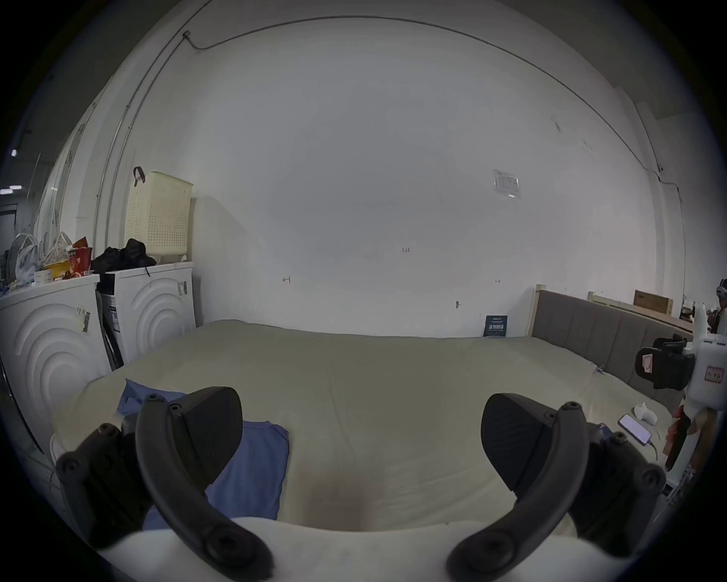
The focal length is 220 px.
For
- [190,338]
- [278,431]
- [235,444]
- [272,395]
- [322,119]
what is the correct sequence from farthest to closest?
1. [322,119]
2. [190,338]
3. [272,395]
4. [278,431]
5. [235,444]

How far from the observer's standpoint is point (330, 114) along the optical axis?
1.009 m

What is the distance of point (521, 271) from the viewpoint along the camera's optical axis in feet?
3.858

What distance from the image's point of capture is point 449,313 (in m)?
1.203

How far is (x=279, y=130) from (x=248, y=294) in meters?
1.037

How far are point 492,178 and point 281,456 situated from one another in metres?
1.626

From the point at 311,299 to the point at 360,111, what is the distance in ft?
3.867

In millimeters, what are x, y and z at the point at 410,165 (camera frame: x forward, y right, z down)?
(1075, 264, -720)

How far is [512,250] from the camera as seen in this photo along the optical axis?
115.6 cm

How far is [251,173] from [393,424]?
1412 mm

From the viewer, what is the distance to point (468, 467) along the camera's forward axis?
31.9 centimetres

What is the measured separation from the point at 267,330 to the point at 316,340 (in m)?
0.290

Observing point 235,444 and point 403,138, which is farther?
point 403,138

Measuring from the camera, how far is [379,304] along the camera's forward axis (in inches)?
46.63

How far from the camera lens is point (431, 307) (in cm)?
119.5

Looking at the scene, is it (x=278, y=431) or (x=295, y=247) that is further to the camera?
(x=295, y=247)

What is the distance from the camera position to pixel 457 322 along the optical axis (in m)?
1.213

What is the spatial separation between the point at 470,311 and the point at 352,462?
3.645ft

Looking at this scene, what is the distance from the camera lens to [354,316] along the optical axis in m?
1.191

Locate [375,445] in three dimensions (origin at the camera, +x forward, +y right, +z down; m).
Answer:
(0.403, 0.025, 0.344)

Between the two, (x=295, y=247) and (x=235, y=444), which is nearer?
(x=235, y=444)

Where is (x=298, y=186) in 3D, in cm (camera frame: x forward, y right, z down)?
(108.0, -36.7, -58.9)

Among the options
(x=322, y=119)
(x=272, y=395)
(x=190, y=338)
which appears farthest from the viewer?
(x=322, y=119)
